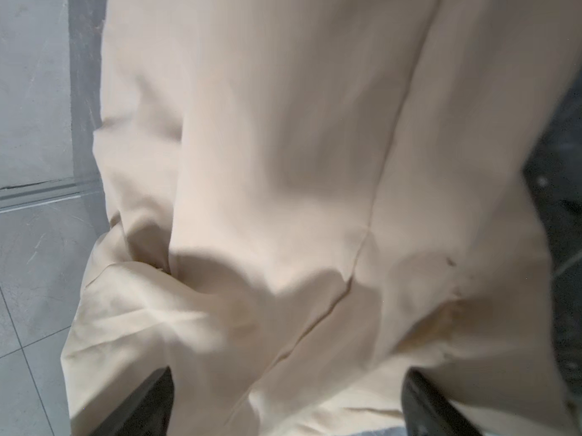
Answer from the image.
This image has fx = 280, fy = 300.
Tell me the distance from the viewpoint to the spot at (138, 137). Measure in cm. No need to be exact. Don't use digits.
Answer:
nineteen centimetres
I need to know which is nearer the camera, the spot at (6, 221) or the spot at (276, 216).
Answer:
the spot at (276, 216)
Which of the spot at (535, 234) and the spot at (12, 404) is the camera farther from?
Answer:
the spot at (12, 404)
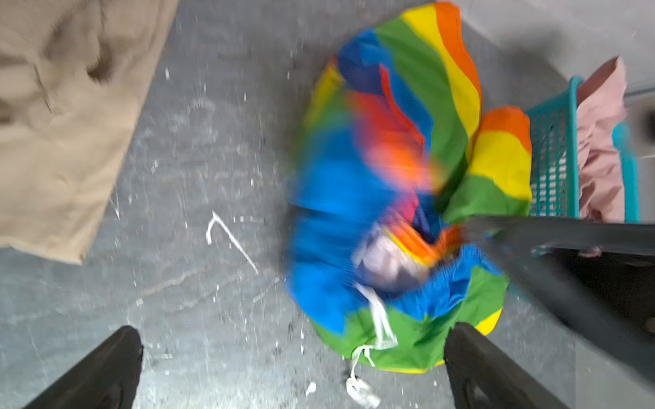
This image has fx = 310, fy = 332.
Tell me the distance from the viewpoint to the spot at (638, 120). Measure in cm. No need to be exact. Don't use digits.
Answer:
twenty centimetres
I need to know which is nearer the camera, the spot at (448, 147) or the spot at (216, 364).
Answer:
the spot at (216, 364)
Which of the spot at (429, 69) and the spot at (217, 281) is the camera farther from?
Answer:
the spot at (429, 69)
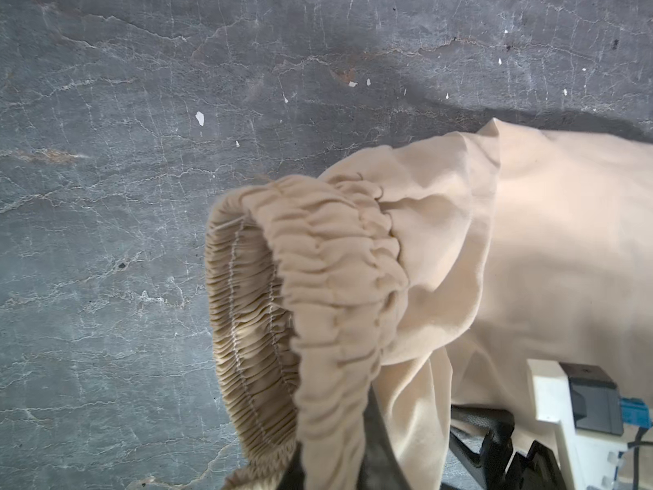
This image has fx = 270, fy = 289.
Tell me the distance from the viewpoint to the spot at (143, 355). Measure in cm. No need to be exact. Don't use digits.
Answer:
twenty-six centimetres
